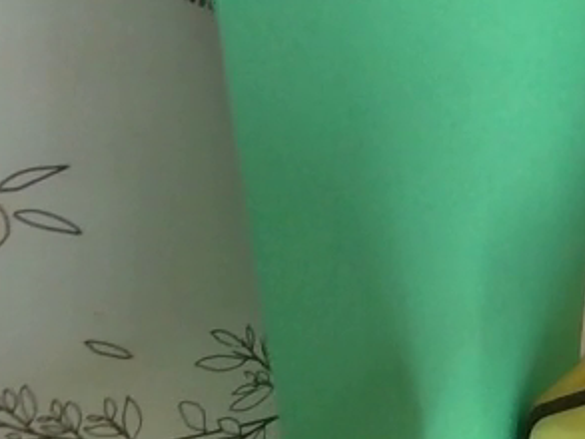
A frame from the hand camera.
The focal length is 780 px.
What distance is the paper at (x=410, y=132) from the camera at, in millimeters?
Approx. 85 mm.
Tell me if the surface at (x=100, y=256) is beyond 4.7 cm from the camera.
Yes.
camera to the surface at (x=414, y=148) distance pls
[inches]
Approx. 3.4 in.
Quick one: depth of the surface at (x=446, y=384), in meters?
Approx. 0.101 m.
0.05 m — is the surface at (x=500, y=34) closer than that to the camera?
No.
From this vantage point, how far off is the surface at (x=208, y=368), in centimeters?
Approx. 10.5 cm.
